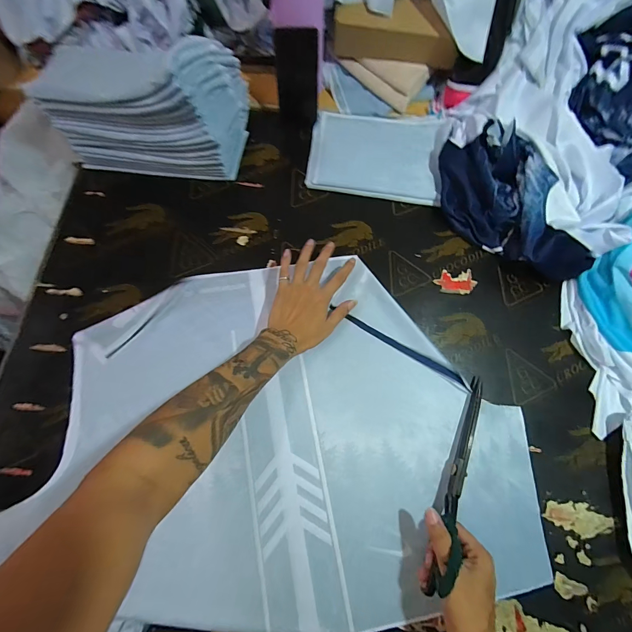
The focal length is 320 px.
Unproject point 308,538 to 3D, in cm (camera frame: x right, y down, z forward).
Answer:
(-1.1, 31.3, 45.1)

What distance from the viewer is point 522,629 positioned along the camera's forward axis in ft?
1.379

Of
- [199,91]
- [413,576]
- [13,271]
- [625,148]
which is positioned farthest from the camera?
[13,271]

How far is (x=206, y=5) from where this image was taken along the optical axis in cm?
62.5

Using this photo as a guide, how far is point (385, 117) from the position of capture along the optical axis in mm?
677

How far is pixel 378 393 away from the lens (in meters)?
0.515

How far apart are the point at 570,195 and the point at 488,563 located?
1.831ft

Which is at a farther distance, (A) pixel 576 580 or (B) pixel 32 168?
(B) pixel 32 168

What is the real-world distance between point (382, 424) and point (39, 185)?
849 millimetres

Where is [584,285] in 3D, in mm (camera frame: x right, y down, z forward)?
(457, -53, 548)

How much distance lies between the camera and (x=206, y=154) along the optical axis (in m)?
0.569

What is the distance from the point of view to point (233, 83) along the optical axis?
22.72 inches

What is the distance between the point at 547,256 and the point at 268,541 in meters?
0.610

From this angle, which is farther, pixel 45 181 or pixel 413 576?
pixel 45 181

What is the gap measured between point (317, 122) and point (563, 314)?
598mm

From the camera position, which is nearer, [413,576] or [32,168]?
[413,576]

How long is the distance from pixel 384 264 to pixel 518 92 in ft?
1.304

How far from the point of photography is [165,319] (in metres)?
0.548

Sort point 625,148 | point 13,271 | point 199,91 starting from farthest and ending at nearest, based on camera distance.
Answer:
point 13,271
point 625,148
point 199,91

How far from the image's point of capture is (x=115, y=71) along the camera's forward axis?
1.793 ft

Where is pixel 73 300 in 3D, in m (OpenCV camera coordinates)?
(-0.418, -0.026, 0.554)

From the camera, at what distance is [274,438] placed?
49.2 cm

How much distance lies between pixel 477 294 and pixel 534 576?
0.415 meters
